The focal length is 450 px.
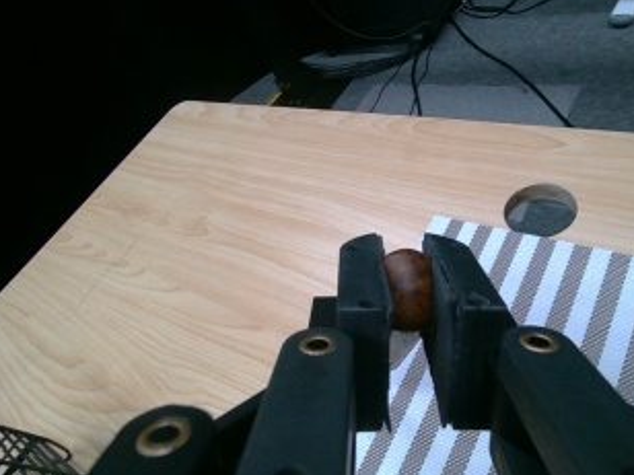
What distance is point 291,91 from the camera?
5.517ft

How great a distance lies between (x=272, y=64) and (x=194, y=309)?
1379 millimetres

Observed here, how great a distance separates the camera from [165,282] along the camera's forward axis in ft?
1.46

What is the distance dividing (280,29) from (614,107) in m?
1.07

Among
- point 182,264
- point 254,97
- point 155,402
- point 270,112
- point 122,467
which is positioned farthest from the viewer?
point 254,97

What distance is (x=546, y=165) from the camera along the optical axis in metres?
0.33

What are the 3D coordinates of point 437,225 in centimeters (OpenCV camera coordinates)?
(9.3, -1.0, 33.9)

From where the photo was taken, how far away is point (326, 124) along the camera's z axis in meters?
0.48

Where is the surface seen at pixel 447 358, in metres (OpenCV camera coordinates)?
(0.023, 0.022, 0.078)

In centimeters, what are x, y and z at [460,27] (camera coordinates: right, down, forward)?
(52.8, -77.6, 160.5)

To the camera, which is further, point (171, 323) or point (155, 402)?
point (171, 323)

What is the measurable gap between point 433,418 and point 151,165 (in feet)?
1.58

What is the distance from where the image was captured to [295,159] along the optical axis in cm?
47.0

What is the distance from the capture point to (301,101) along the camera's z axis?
5.624 ft

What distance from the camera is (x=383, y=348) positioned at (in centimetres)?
7.4

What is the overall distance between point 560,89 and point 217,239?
3.877 feet

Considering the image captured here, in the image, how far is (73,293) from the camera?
0.50 metres

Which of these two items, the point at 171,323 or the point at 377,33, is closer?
the point at 171,323

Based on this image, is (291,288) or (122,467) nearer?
(122,467)

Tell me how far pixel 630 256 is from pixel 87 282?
50.3 cm

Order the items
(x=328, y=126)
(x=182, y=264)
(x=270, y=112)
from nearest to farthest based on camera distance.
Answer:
(x=182, y=264) → (x=328, y=126) → (x=270, y=112)

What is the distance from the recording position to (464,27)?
5.237ft

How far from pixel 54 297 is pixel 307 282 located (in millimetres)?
315
